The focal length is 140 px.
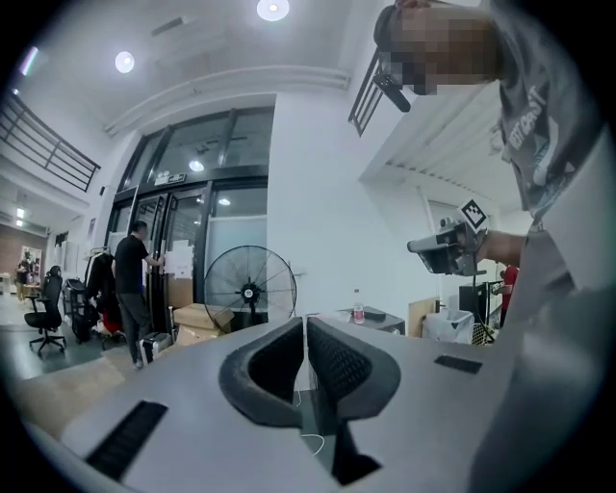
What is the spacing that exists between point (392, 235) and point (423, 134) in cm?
129.4

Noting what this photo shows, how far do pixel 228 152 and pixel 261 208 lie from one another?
1294mm

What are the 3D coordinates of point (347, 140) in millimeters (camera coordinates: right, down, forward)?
(644, -1627, 1853)

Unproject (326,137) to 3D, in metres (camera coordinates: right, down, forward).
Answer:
(0.316, -1.625, 1.821)

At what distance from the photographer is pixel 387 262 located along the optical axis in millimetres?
1589

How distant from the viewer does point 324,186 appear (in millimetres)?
1666

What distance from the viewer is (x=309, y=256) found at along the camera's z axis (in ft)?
4.953

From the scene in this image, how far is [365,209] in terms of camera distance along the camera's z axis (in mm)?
1670

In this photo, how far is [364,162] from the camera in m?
1.545

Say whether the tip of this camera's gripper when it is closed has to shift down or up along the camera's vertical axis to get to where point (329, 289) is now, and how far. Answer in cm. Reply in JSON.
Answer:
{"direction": "down", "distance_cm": 38.2}

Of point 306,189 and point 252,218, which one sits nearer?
point 306,189

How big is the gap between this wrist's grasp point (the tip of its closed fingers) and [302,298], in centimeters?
140.2

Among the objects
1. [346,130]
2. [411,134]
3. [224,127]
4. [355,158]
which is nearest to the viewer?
[411,134]

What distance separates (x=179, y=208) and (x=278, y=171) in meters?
1.592

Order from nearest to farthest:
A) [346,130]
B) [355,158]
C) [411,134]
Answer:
[411,134]
[355,158]
[346,130]

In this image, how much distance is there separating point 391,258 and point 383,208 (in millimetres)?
644

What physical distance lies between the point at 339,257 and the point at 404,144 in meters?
1.629

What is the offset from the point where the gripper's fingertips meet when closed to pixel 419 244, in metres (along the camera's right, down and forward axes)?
(0.226, -0.061, 0.144)

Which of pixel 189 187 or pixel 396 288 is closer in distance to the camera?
pixel 396 288

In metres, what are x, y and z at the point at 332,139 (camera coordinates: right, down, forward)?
(0.401, -1.596, 1.824)

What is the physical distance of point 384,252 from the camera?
160.5 cm

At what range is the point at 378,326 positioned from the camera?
2.451ft

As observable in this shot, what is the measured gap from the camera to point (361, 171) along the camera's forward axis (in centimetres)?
163.5

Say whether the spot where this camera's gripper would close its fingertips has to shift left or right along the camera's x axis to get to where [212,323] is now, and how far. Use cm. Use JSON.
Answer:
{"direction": "left", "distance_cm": 87.0}

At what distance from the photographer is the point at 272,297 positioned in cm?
133.7

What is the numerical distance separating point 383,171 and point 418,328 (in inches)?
84.24

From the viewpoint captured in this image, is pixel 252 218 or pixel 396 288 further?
pixel 252 218
